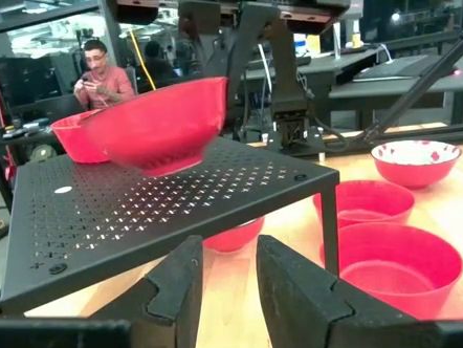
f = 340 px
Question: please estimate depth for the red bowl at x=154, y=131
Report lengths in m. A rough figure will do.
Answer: Roughly 0.22 m

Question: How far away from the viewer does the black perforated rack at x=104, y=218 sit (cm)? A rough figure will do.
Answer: Roughly 24 cm

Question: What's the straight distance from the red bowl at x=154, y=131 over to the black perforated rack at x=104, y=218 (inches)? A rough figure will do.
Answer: Roughly 3 in

